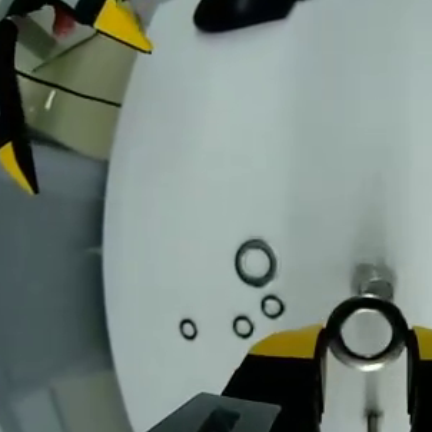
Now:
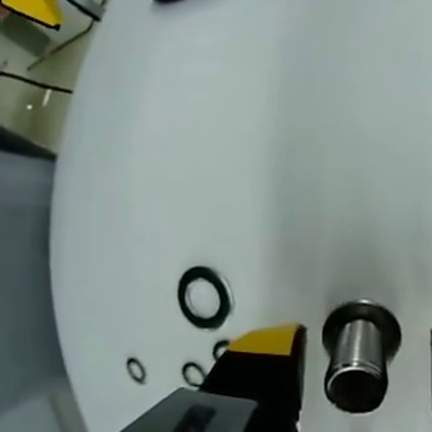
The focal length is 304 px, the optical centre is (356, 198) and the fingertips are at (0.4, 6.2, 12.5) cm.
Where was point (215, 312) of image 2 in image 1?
[265, 273]
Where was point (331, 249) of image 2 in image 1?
[349, 234]
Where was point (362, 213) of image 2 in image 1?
[372, 211]
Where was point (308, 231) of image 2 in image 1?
[330, 221]
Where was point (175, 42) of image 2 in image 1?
[219, 70]
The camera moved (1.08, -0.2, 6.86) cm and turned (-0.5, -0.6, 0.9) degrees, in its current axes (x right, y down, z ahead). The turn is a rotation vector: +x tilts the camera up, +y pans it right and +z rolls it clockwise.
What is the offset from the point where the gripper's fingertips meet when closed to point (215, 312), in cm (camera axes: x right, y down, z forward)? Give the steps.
In image 1: (265, 273)
Lens distortion: too large to triangulate
Estimated depth ≈ 14.1 cm
Right of the camera ≈ -7.5 cm
Down from the camera ≈ 6.1 cm
Offset = (right, down, depth) - fingertips = (-7.5, 6.1, 14.1) - (0.4, 6.2, 12.5) = (-7.9, -0.1, 1.6) cm
Is that point where the fingertips would close? no
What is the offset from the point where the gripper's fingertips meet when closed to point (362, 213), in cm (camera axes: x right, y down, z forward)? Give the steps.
In image 1: (372, 211)
Lens distortion: small
Corrected for the turn = (372, 211) rotated by (0.5, 0.6, -0.9) degrees = (375, 208)
Shift in x = 375 - 362 = 13 px
Pixels from centre = 375 - 356 = 19 px
Depth = (focal length · move right - pixels from centre · move ahead) / shift = (304 · 1.08 - 19 · 6.86) / 13 = (328.32 - 130.34) / 13 = 197.98 / 13 = 15.2 cm
Right of the camera = (x - centre x) · depth / focal length = (362 - 356) · 15.2 / 304 = 0.3 cm
Down from the camera = (y - centre y) · depth / focal length = (213 - 198) · 15.2 / 304 = 0.8 cm
Offset = (right, down, depth) - fingertips = (0.3, 0.8, 15.2) - (0.4, 6.2, 12.5) = (-0.1, -5.4, 2.7) cm
Is that point where the fingertips would close? no
